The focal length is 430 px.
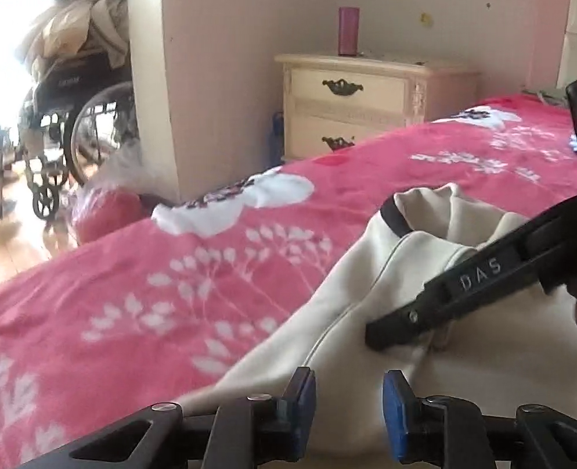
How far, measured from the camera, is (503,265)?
0.528 feet

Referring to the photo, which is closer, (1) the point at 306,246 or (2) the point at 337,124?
(1) the point at 306,246

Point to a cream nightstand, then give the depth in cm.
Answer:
(364,98), 123.0 cm

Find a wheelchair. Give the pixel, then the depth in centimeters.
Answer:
[75,126], 156.2 centimeters

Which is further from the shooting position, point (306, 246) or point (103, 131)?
point (103, 131)

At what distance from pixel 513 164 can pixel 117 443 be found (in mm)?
623

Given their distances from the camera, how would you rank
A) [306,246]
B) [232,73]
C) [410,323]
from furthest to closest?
[232,73] → [306,246] → [410,323]

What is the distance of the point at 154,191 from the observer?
1.606m

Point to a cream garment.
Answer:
(435,226)

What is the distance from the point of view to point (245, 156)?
162.8cm

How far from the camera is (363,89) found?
121.9 centimetres

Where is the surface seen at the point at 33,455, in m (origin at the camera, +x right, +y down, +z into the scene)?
(-0.147, 0.115, 0.189)

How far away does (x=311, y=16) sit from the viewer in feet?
5.107

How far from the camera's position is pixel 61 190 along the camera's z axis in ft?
5.627

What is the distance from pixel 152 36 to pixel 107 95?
1.162 ft

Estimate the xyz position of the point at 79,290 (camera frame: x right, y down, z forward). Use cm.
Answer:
(-17.0, 4.1, 32.3)

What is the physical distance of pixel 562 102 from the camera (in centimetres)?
93.2

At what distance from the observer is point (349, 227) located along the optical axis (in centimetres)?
40.4

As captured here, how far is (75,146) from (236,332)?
64.51 inches

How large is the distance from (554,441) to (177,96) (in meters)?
1.474

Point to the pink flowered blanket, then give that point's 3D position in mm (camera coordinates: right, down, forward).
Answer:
[172, 301], at (-85, 47, 308)
